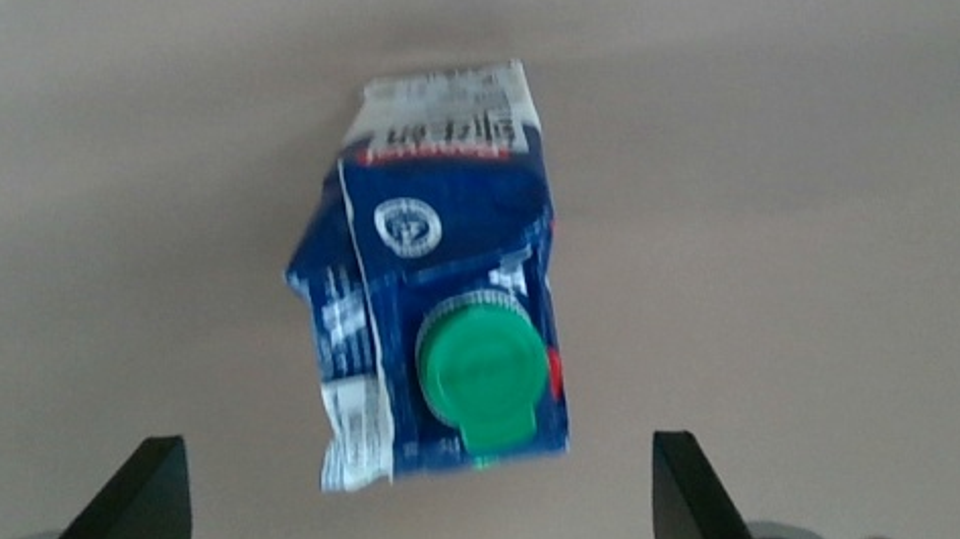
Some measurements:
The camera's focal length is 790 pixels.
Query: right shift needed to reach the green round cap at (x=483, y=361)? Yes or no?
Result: Yes
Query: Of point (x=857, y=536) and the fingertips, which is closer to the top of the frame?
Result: The fingertips.
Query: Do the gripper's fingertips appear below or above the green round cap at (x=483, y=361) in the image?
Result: Below.
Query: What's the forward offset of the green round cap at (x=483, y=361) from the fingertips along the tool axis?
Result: 31 mm forward.
